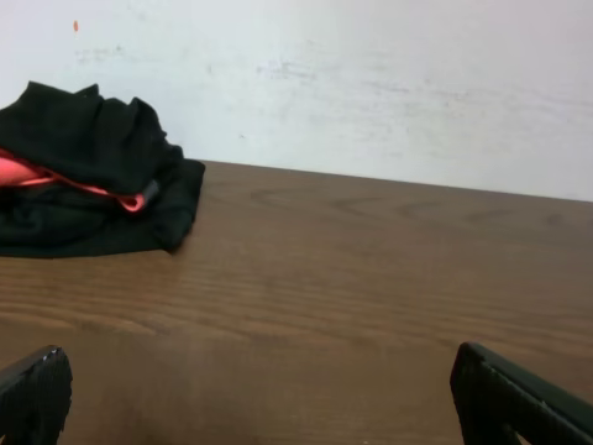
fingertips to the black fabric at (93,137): 333 mm
